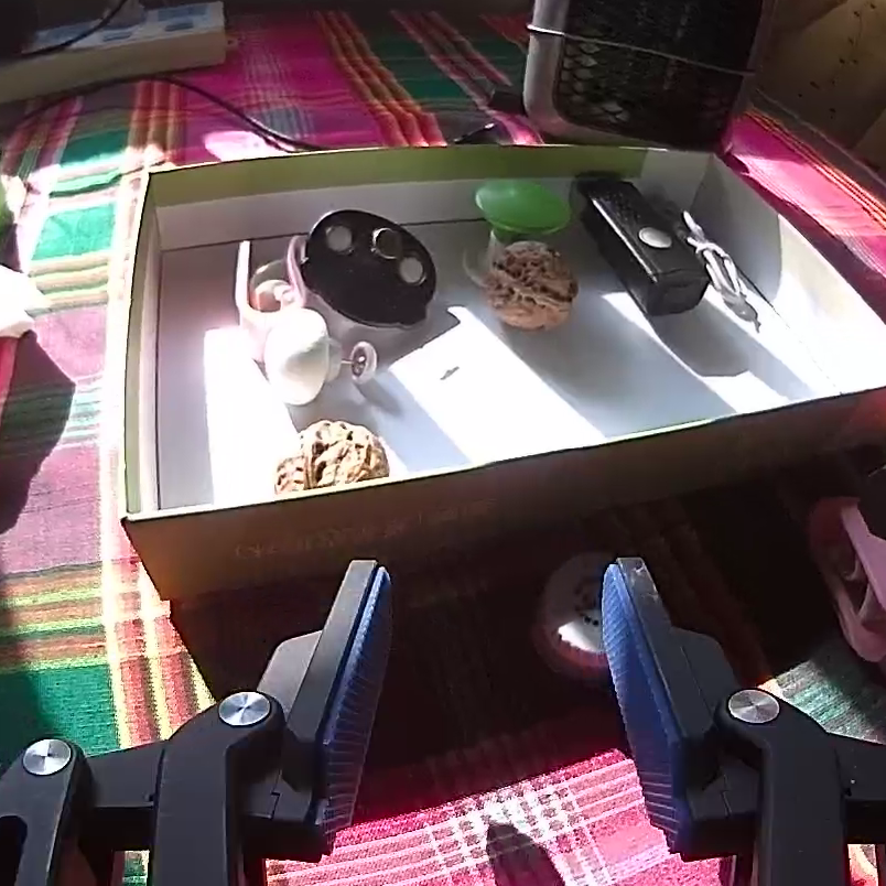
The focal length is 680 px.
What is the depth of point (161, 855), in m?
0.051
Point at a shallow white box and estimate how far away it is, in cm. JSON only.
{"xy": [816, 317], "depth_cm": 24.6}
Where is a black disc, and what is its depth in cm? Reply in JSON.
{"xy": [375, 268], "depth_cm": 21.6}
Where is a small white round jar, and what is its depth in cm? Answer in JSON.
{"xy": [575, 615], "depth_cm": 14.6}
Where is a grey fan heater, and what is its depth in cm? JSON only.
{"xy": [650, 20], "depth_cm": 28.2}
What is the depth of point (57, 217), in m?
0.238
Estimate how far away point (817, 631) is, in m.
0.171
